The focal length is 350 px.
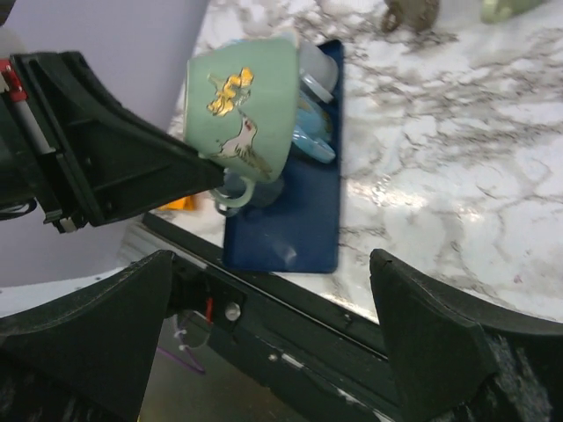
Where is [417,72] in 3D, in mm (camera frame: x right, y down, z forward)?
(180, -189, 461)

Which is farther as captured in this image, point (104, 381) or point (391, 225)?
point (391, 225)

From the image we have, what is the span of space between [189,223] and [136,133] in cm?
48.6

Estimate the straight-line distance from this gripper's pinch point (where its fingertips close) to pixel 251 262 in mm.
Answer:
424

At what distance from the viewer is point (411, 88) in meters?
0.463

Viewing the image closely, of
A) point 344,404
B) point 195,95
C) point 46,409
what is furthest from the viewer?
point 344,404

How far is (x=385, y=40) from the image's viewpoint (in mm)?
496

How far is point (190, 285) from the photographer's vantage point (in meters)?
0.576

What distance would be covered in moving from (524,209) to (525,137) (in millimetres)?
81

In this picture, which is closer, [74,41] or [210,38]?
[74,41]

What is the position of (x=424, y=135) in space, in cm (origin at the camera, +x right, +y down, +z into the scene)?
(18.1, -9.9, 44.3)

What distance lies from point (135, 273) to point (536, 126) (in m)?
0.433

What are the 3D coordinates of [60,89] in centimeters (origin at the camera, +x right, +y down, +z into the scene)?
(-11.7, -6.5, 17.9)

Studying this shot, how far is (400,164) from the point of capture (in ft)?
1.489

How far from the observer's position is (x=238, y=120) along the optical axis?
203 mm

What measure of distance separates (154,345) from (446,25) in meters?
0.509

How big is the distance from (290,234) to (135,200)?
33.0cm

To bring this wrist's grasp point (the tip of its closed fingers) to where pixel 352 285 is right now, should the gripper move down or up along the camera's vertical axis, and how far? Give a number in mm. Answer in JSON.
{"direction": "down", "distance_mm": 78}

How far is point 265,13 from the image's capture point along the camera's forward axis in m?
0.650

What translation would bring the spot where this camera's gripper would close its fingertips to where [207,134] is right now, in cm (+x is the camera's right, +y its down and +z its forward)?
(-4.0, -6.7, 5.7)

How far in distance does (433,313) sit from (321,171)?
443mm

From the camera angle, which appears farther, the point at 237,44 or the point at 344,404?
the point at 344,404

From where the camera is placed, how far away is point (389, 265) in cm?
12.2

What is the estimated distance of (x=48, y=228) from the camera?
0.665 metres

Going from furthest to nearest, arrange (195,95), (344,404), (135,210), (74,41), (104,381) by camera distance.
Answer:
1. (74,41)
2. (344,404)
3. (135,210)
4. (195,95)
5. (104,381)

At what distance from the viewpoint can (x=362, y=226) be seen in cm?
47.1

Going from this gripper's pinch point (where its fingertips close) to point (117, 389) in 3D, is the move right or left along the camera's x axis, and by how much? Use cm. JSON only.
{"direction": "left", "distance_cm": 4.2}
